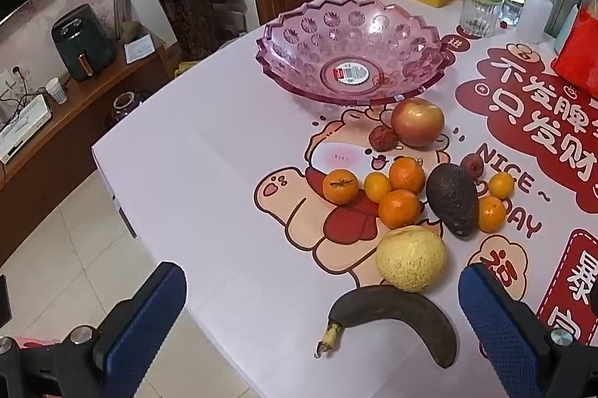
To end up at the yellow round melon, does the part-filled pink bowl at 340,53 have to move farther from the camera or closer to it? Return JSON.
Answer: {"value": "closer"}
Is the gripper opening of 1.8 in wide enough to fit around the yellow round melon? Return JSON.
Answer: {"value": false}
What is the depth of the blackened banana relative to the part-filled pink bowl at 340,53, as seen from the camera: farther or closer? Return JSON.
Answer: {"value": "closer"}
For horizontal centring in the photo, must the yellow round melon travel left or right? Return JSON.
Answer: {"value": "left"}
